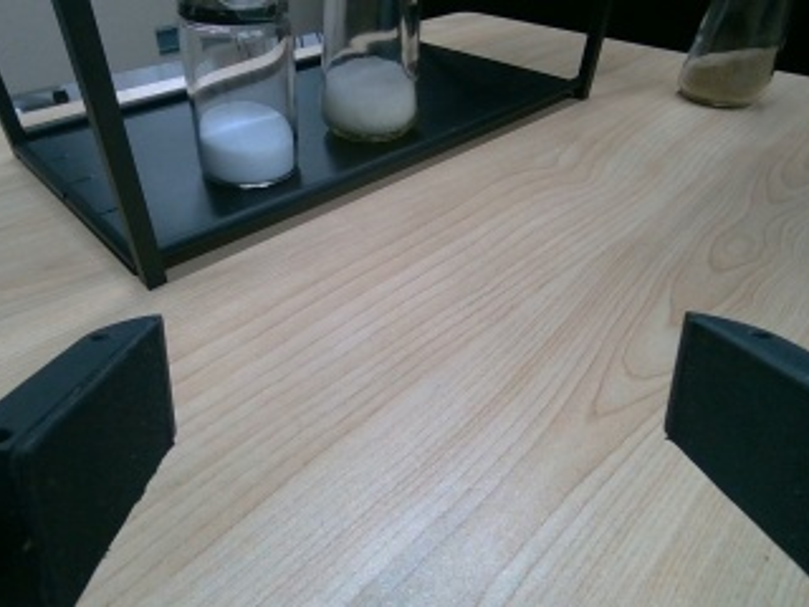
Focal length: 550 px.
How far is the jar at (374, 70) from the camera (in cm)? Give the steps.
Real span ≈ 5.8 cm
Endpoints: (324, 70), (415, 70)
Span in pixels = 415 - 324 = 91 px
Distance from the camera = focal length * real span / span in pixels = 550 * 5.8 / 91 = 35.1 cm
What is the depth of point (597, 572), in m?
0.15
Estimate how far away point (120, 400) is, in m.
0.08
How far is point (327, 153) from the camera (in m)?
0.35
